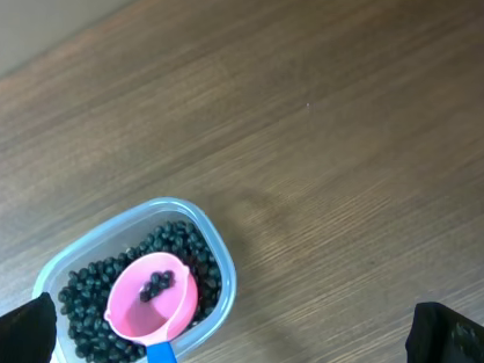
Question: What distance is the pink scoop from the camera at? No need to be exact.
Answer: Depth: 32 cm.

Question: the pink scoop how wide
No need to be exact.
Answer: The pink scoop: about 7 cm.

